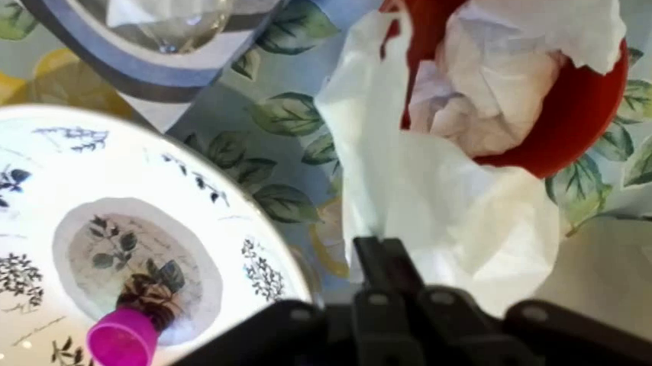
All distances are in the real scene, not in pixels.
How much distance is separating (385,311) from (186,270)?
348mm

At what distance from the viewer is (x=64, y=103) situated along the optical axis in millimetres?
408

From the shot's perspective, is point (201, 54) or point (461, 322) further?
point (201, 54)

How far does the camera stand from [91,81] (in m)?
0.397

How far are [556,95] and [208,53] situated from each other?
19.4cm

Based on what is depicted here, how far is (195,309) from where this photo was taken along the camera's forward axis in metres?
0.461

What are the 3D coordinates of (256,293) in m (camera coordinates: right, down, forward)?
(-0.055, 0.087, 0.431)

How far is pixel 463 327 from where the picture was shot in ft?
0.384

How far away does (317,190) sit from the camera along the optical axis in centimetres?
40.2

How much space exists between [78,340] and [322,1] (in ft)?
1.216

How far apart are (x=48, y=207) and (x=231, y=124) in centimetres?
17.5

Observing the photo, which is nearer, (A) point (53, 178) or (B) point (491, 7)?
(B) point (491, 7)

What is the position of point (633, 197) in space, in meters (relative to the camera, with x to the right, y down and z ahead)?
(0.192, 0.010, 0.370)

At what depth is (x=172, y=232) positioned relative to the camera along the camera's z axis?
0.430m

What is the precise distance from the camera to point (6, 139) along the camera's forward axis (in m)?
0.377

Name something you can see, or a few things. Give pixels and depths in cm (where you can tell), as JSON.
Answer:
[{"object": "loose white tissue", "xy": [444, 207]}, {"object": "patterned dish", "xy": [10, 229], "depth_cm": 44.5}]

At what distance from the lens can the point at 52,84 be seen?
0.402 metres

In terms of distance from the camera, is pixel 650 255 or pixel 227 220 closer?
pixel 650 255
